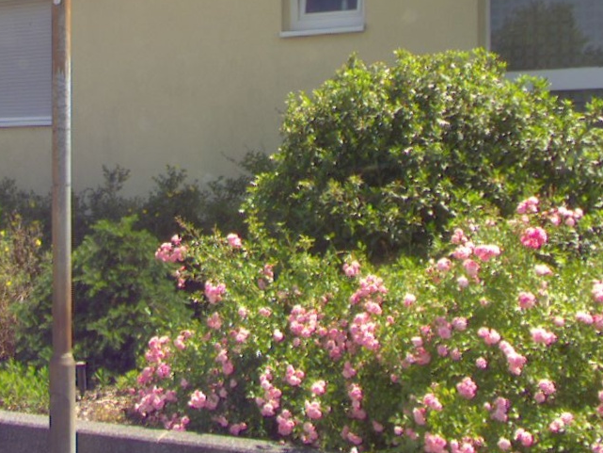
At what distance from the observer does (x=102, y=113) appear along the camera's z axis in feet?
27.4

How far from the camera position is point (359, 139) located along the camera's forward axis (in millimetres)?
4964

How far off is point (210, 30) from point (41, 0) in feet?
6.23

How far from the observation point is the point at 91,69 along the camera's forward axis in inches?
330

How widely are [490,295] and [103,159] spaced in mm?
5457

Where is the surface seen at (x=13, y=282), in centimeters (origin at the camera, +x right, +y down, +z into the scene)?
(-172, 34, 540)

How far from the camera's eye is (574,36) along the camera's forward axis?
7.61 m

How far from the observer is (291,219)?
4.96m

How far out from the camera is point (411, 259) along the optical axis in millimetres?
4478

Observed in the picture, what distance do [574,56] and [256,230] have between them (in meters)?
3.28

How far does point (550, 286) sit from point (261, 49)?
4.73 m

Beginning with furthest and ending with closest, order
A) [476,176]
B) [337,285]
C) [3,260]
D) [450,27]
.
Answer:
[450,27]
[3,260]
[476,176]
[337,285]

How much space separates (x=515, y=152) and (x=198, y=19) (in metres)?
3.97

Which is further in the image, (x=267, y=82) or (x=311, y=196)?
(x=267, y=82)

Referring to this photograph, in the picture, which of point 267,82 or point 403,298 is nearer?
point 403,298

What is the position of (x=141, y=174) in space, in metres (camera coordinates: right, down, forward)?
(-1.43, -0.44, 8.29)

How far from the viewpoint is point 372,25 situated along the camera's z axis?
299 inches

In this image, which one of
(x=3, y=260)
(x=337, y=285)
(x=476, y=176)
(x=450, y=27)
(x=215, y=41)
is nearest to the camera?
(x=337, y=285)

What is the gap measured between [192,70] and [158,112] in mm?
493

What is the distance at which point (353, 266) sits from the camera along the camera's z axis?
4224 mm

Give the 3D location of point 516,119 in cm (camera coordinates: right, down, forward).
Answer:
(99, -51, 482)

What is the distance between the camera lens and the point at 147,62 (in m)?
8.20

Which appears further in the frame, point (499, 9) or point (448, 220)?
point (499, 9)
